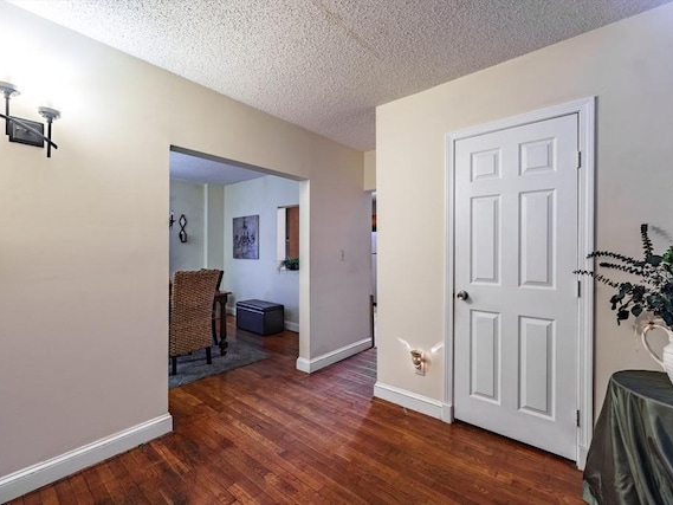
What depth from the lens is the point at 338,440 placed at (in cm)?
210

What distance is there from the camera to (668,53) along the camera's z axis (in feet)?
5.28

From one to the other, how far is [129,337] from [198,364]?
1.59 metres

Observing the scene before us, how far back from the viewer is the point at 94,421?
188 centimetres

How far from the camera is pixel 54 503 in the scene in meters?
1.58

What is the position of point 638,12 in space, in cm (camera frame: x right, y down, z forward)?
(157, -125, 166)

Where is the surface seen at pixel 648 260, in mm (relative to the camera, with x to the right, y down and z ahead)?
(1308, 34, 1337)

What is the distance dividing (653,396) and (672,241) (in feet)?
2.79

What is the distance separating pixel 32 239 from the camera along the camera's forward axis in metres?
1.68

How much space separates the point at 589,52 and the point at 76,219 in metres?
3.08

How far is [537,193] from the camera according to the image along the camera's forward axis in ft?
6.43

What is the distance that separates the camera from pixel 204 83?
2.37m

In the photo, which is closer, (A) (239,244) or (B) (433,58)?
(B) (433,58)

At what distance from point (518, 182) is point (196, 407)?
2.86 metres

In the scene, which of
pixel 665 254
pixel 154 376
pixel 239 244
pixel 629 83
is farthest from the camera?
pixel 239 244

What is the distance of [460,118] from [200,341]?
3142mm

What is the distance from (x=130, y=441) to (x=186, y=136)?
205cm

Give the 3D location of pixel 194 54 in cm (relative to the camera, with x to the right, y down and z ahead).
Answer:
(-90, -125, 202)

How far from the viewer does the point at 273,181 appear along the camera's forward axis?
5.22 m

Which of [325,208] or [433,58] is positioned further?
[325,208]

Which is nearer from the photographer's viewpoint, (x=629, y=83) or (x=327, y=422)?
(x=629, y=83)

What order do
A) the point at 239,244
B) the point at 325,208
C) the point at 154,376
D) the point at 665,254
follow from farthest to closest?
the point at 239,244, the point at 325,208, the point at 154,376, the point at 665,254

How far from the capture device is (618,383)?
53.5 inches
